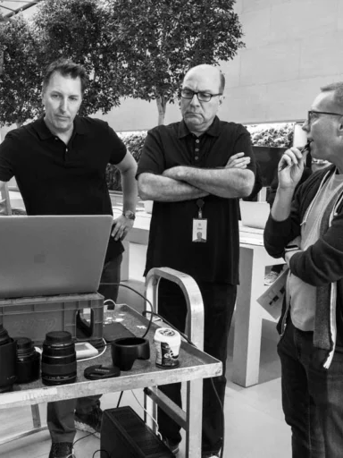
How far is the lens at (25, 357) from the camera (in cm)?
117.9
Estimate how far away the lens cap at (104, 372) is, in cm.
121.8
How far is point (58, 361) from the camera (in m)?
1.137
